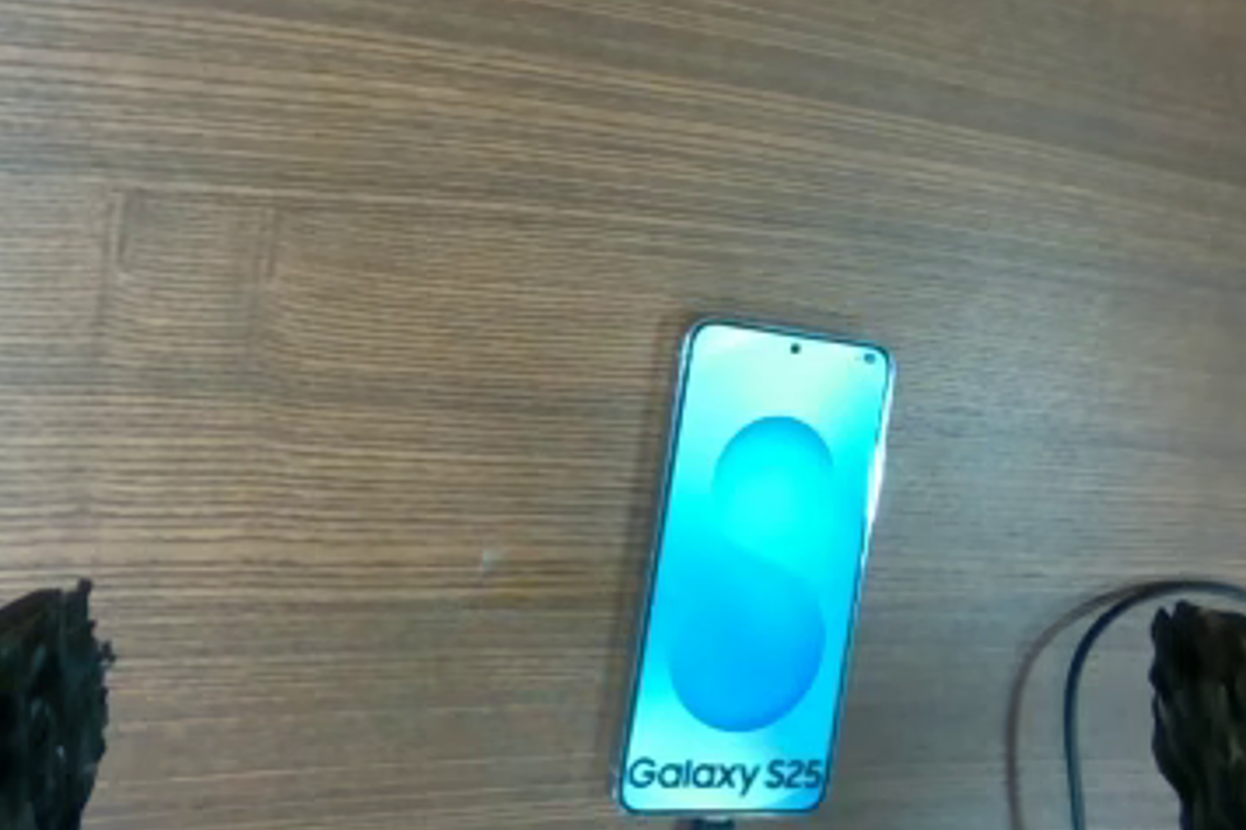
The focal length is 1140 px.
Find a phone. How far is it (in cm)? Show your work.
Position in the image: (785, 393)
Edge pixels: (718, 815), (795, 334)
Size in the image = √((795 − 718)² + (815 − 334)²) = 487 px
True size ≈ 14.5 cm
Distance = focal length × true size / size in the image = 1140 × 14.5 / 487 = 33.9 cm
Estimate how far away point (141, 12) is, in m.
0.29
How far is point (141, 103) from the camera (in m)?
0.29
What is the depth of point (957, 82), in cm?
37.4
